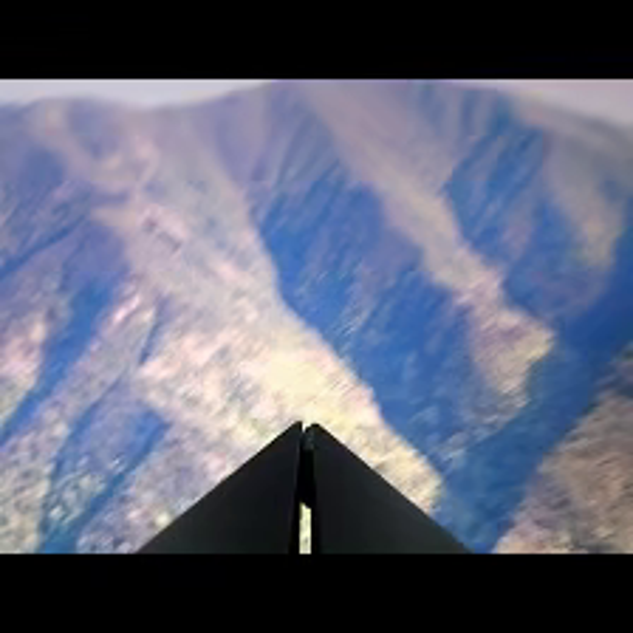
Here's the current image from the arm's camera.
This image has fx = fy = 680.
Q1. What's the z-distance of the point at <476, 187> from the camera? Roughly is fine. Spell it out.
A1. four hundred eighty-seven millimetres

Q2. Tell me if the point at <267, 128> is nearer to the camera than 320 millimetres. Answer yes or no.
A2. no

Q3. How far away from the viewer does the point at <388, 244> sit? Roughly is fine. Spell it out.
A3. four hundred sixty millimetres

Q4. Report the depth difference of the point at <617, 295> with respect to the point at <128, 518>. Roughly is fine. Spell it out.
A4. ninety-six millimetres

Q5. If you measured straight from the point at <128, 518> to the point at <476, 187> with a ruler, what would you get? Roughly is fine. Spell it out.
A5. three hundred twenty-three millimetres

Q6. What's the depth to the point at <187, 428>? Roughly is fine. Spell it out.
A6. three hundred ninety-one millimetres

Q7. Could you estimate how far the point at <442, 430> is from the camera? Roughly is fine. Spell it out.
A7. four hundred eleven millimetres

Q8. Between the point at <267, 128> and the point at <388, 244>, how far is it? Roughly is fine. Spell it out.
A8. one hundred twenty-two millimetres

